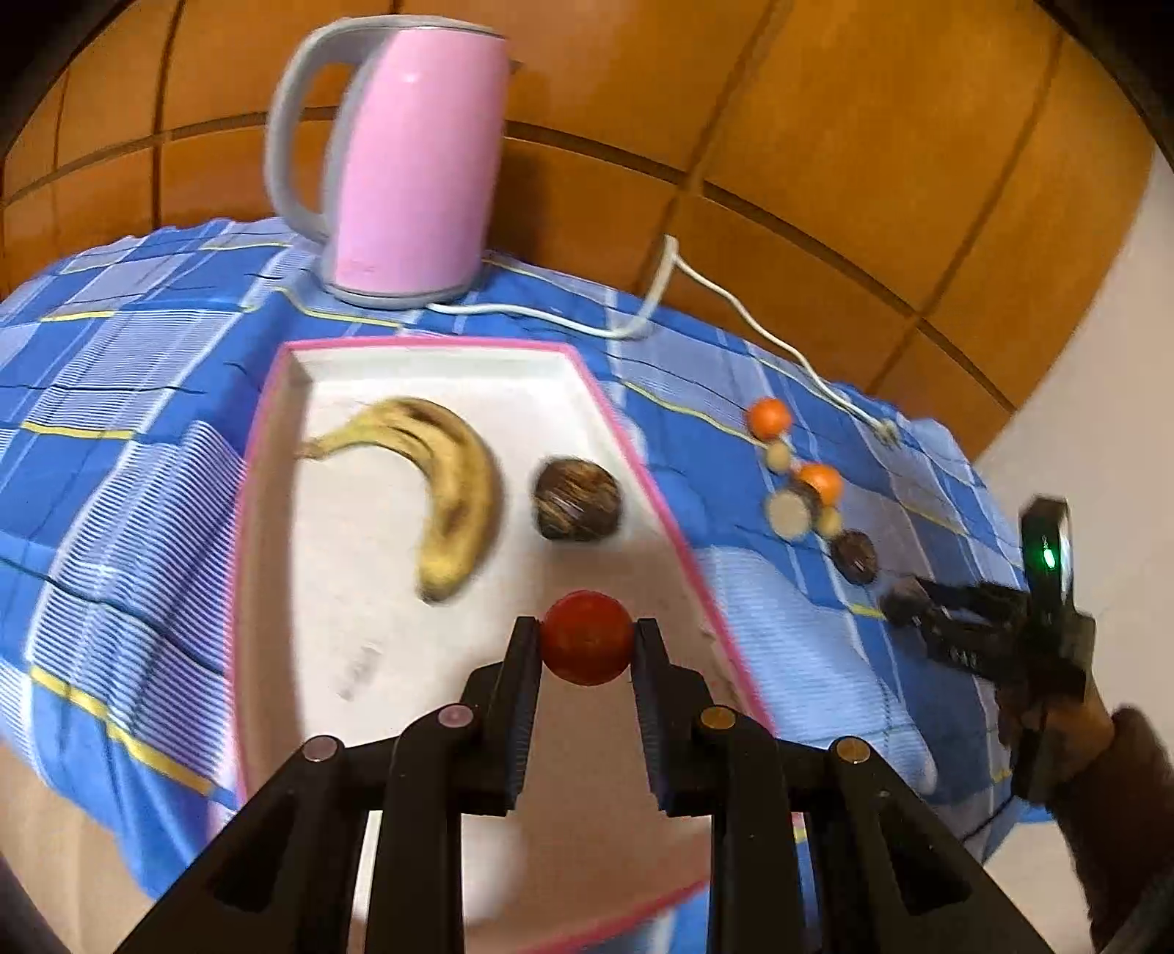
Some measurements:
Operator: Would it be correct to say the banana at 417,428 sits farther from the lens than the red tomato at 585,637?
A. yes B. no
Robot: A
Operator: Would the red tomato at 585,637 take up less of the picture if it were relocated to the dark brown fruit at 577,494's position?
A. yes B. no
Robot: A
